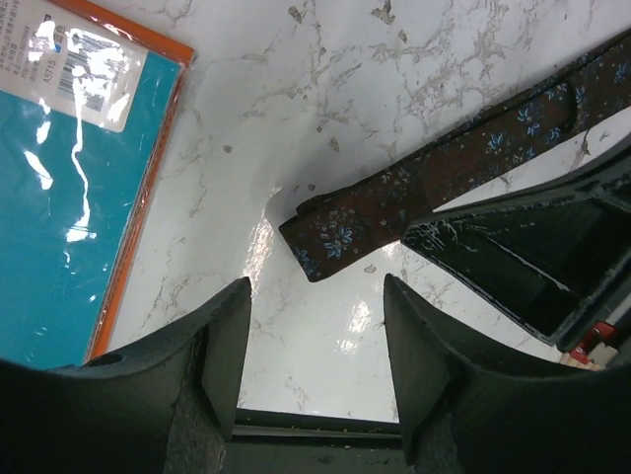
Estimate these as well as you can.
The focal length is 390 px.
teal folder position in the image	column 69, row 197
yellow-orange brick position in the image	can't see any yellow-orange brick
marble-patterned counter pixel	column 325, row 59
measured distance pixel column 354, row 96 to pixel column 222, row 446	23.2cm
